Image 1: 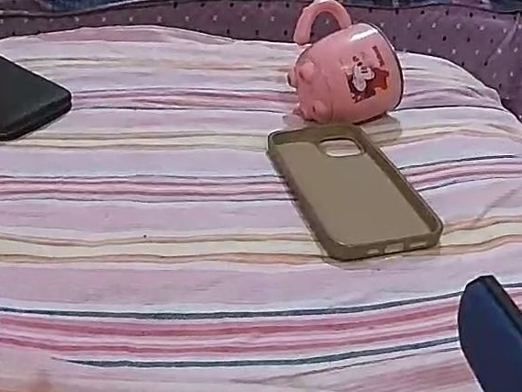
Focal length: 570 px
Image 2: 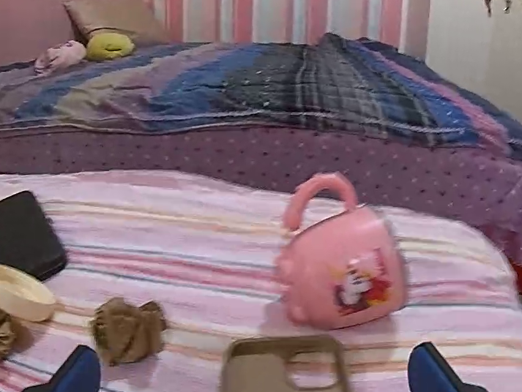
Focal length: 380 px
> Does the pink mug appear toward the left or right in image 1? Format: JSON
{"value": "right"}
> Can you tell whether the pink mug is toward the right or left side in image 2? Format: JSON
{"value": "right"}
